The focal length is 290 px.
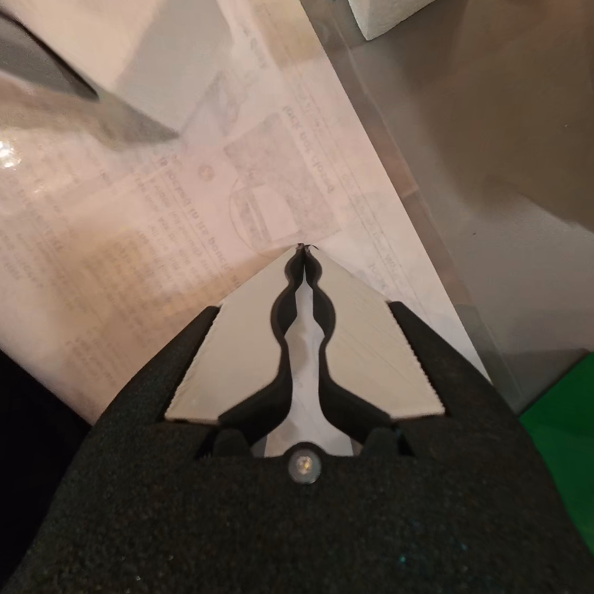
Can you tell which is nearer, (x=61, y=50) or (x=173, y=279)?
(x=61, y=50)

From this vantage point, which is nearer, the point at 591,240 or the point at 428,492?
the point at 428,492

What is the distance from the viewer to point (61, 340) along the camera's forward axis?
183 millimetres

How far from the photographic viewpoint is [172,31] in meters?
0.092

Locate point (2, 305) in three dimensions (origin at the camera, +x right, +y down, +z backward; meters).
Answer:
(-0.178, 0.004, -0.184)

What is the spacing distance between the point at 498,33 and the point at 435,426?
0.156 metres

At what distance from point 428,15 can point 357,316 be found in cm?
13.3

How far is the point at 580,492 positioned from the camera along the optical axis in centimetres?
10.9

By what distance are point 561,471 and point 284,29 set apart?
224mm

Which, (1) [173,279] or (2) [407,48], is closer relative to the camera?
(2) [407,48]

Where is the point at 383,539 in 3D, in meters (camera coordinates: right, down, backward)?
(0.013, 0.036, -0.045)

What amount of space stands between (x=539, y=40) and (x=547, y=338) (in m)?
0.132

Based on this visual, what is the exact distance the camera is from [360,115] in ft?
0.427

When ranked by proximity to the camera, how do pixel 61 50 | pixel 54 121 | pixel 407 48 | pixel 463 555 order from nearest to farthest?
pixel 463 555 < pixel 61 50 < pixel 407 48 < pixel 54 121

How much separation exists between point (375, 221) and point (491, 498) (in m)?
0.116

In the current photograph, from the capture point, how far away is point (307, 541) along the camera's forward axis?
0.149 feet

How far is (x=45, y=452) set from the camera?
173mm

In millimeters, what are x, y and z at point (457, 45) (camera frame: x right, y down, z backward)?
(69, -108, -116)

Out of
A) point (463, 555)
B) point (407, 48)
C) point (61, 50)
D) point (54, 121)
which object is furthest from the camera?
point (54, 121)

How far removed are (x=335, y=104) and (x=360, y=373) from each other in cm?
12.3

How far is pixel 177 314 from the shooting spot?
0.552ft

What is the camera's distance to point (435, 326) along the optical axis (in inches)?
5.92

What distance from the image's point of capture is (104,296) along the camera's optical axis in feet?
0.562
